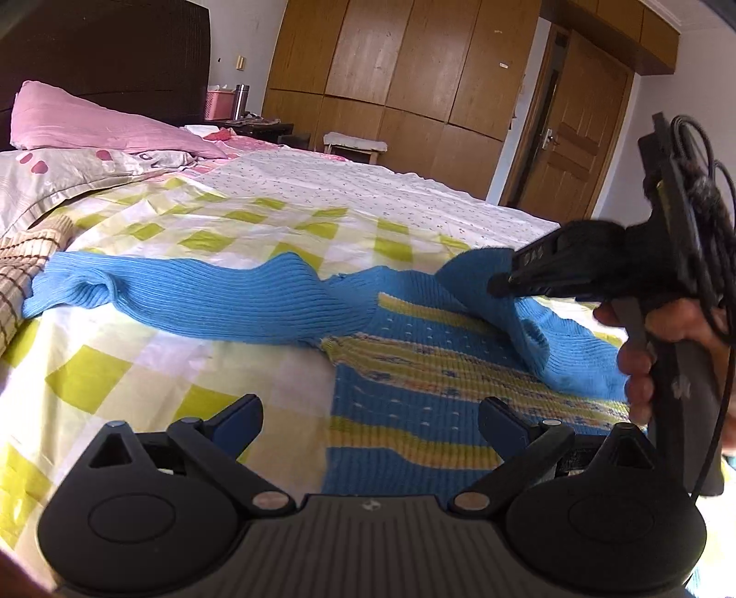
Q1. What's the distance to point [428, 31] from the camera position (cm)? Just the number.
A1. 159

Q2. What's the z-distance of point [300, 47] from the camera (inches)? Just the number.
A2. 68

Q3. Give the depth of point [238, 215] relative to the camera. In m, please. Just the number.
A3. 0.46

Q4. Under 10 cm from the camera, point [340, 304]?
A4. nope

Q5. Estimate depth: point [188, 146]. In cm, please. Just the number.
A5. 72

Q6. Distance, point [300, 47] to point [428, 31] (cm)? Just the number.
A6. 85

